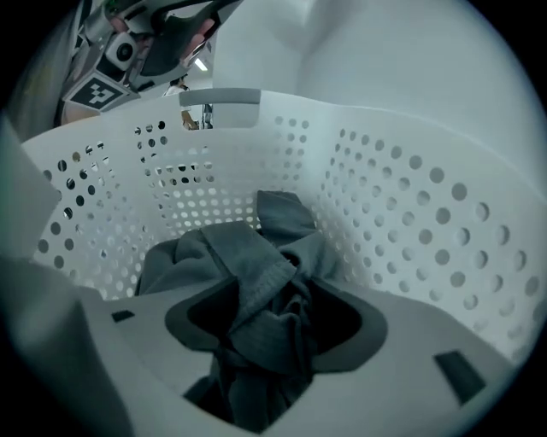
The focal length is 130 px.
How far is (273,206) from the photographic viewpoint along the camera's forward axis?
5.20 inches

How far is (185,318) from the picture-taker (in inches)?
1.68
